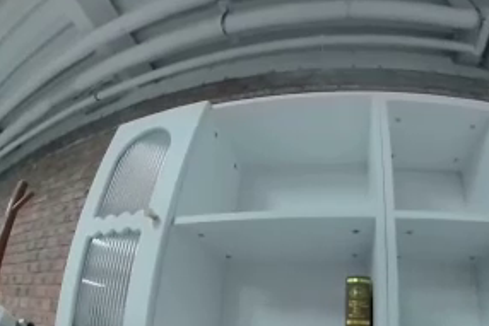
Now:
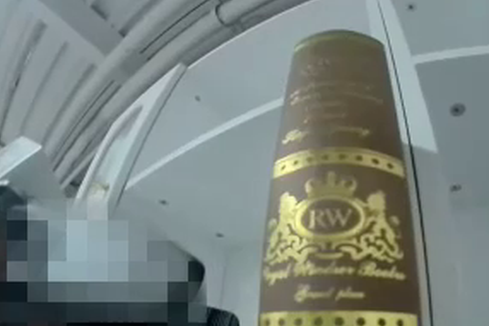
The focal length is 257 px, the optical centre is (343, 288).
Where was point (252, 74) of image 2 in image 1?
[266, 127]
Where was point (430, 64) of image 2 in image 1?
[404, 217]
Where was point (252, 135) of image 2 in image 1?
[296, 222]
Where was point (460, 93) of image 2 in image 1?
[414, 227]
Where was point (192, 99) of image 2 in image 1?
[213, 136]
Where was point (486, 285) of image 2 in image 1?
[407, 314]
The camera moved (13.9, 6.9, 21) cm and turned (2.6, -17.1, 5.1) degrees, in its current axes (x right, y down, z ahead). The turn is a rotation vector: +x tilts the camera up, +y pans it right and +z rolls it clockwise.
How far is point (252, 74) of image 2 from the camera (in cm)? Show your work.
Same point in image 1: (266, 127)
Lens distortion: too large to triangulate
Depth by eye ~ 42.2 cm
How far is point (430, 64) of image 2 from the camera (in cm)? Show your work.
Same point in image 1: (404, 217)
Lens distortion: too large to triangulate
Depth by eye ~ 16.6 cm
